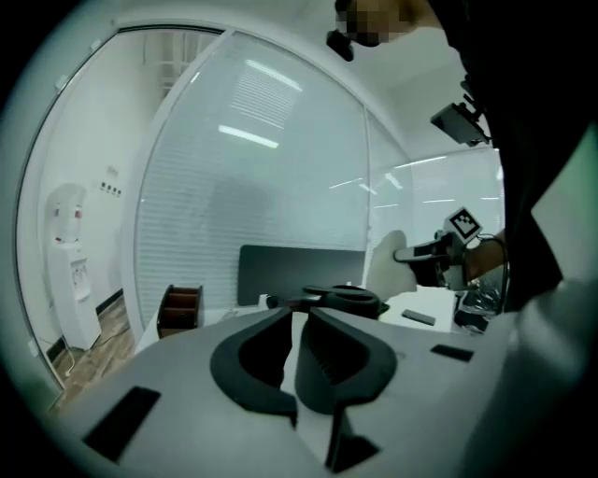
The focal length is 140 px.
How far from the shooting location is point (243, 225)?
1.739ft

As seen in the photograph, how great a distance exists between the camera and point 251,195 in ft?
1.77

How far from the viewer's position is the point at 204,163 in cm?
43.0

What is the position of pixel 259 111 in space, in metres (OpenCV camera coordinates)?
(-0.185, -0.604, 0.512)

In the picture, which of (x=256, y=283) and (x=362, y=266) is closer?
(x=256, y=283)

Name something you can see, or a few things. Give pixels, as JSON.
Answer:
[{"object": "kettle", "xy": [341, 300]}]

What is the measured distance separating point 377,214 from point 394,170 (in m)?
0.71

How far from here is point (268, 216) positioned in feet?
1.92

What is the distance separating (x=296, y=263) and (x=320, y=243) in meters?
0.19

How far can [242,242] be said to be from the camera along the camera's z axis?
0.53m

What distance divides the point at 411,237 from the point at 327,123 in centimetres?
170.6

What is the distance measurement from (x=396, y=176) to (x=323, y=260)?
136.7 centimetres

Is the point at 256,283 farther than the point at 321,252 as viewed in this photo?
No

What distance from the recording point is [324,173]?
0.74 m

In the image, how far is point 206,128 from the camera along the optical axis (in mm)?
410

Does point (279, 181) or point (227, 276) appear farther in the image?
point (279, 181)

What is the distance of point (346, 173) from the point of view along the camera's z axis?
2.737 ft

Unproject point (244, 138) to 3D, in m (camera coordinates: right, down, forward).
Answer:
(-0.228, -0.428, 0.497)
